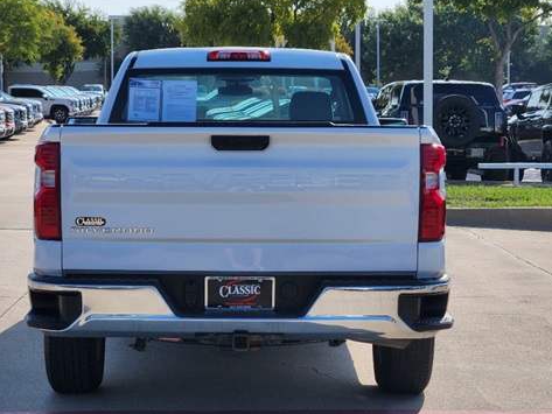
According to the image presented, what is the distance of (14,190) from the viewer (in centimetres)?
1789

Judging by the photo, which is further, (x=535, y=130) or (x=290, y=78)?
(x=535, y=130)

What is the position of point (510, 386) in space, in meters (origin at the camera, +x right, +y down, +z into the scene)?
(1.43, 1.10, 6.42)

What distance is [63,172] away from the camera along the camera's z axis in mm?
5087

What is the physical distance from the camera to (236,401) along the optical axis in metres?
6.01

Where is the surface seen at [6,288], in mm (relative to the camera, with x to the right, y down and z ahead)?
(-2431, 737, 9334)

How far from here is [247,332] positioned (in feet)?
17.0

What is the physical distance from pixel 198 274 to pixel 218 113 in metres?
2.27

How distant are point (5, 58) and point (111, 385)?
5635 cm

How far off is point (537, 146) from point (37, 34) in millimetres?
31793

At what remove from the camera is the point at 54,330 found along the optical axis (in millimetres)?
5217

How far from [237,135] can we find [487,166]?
12559 mm

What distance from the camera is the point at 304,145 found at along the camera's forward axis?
5109mm

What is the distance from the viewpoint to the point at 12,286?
9452 mm

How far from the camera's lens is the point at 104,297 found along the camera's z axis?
513 centimetres

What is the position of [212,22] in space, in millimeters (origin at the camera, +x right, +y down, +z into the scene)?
(-2433, -7122, 40096)

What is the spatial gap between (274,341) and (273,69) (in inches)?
90.8

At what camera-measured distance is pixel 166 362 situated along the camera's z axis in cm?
695

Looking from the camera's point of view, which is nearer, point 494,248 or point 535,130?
point 494,248

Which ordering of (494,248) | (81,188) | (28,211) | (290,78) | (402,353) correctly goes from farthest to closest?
(28,211) > (494,248) > (290,78) > (402,353) > (81,188)

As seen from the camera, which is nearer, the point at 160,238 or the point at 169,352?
the point at 160,238

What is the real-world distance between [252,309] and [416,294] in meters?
0.81

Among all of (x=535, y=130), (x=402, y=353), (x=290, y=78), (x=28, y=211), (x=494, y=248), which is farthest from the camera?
(x=535, y=130)
